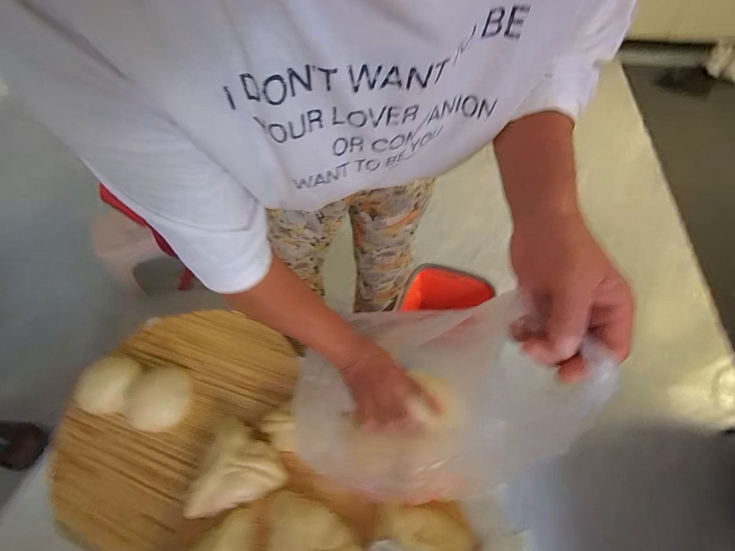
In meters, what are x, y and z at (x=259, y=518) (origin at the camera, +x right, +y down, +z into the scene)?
(-0.149, 0.337, 0.438)

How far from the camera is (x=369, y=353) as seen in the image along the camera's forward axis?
1.414 ft

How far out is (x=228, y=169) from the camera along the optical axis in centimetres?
24.5

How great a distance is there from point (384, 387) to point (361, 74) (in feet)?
1.144

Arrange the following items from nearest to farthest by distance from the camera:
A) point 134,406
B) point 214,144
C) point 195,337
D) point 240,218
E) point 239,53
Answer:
point 239,53
point 214,144
point 240,218
point 134,406
point 195,337

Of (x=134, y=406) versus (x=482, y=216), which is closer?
(x=134, y=406)

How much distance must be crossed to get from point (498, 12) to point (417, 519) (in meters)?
0.550

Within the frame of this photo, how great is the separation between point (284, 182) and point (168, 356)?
19.17 inches

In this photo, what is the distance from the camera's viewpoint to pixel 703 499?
92.2cm

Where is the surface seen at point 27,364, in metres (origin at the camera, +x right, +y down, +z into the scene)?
(-1.281, 0.334, 1.190)

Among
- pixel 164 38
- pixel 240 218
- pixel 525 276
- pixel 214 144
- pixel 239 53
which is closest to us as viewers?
pixel 164 38

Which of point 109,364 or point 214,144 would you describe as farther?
point 109,364

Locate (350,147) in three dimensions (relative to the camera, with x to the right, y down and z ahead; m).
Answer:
(-0.014, -0.109, 0.270)

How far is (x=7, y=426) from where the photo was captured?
1.066 m

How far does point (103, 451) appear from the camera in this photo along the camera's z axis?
0.537 metres

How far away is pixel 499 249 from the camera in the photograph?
4.265 feet

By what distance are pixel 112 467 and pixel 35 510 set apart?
16.5 centimetres

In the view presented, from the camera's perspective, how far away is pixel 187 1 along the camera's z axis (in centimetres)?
15.7

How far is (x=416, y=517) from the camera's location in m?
0.426

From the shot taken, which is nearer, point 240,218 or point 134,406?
point 240,218

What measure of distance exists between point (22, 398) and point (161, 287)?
1.884 feet

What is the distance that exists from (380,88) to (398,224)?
41.4 cm

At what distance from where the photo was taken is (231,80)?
0.643 feet
